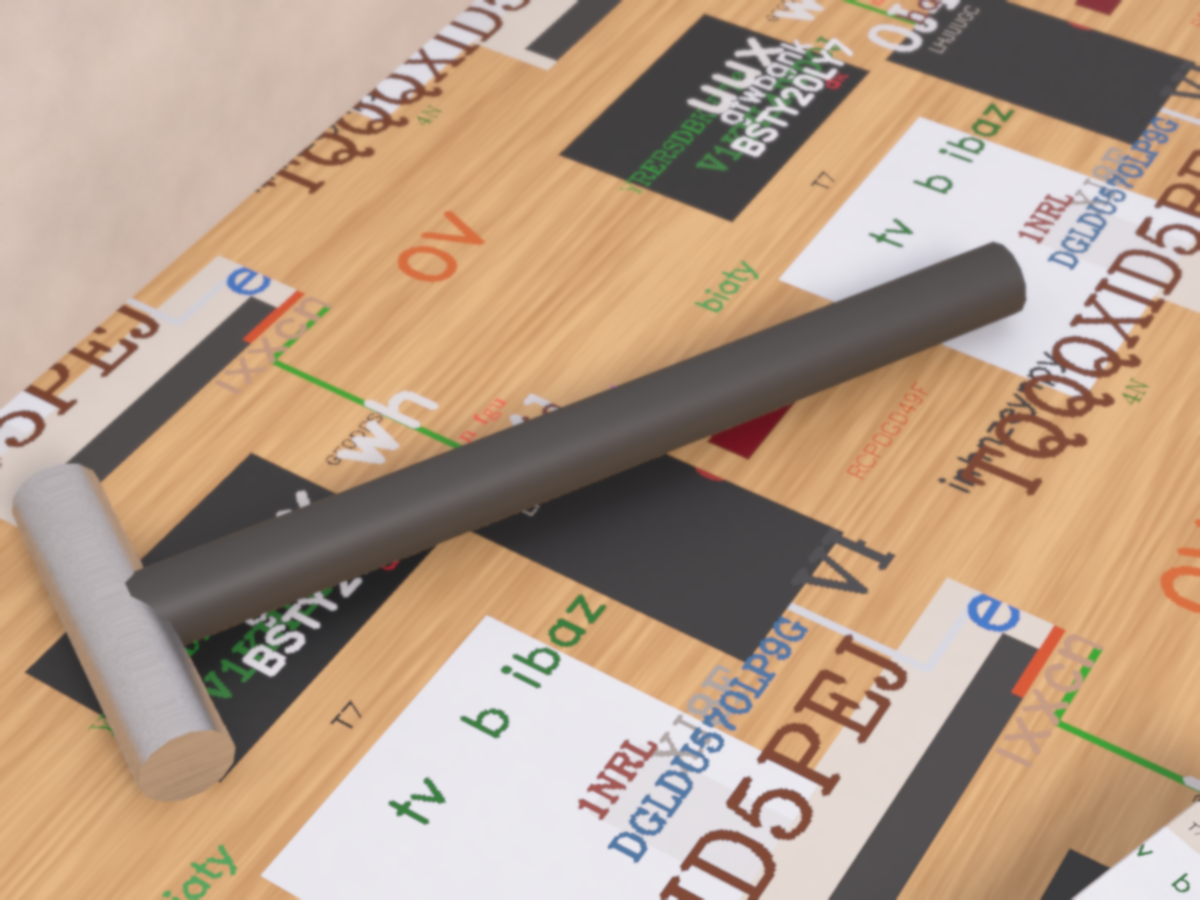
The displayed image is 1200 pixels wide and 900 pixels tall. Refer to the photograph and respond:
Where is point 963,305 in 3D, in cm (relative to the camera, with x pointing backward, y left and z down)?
(-68.4, -11.4, -4.5)

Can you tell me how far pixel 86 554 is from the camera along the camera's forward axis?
0.610 m

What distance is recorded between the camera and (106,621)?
593 mm

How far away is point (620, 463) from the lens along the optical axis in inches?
25.58

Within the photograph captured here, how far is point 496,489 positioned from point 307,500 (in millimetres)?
64

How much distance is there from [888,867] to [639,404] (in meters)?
0.161

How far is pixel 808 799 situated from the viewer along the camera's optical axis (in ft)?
1.901

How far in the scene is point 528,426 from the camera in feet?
2.110

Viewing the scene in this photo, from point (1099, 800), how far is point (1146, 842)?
5.3 cm

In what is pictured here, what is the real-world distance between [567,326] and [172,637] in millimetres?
181

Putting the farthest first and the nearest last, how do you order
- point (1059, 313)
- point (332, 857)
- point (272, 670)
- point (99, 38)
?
point (1059, 313), point (99, 38), point (272, 670), point (332, 857)

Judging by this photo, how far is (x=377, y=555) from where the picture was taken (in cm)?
62.3

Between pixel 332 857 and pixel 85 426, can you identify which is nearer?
pixel 332 857

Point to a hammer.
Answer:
[437,503]

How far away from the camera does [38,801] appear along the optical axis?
0.584m

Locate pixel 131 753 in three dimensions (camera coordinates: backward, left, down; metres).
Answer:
(-0.570, 0.123, 0.079)

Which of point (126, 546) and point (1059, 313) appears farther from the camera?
point (1059, 313)

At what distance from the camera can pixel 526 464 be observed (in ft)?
2.086
